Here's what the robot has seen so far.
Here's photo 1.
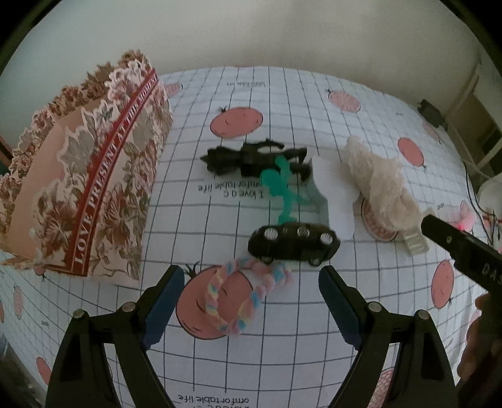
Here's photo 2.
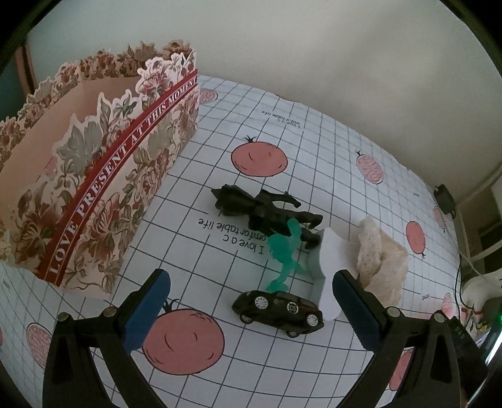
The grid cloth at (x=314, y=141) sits 274 mm from the camera.
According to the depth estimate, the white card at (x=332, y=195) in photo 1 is 167 mm from the camera.
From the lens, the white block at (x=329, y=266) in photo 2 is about 160 mm away.
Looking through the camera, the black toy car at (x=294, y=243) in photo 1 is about 143 mm away.
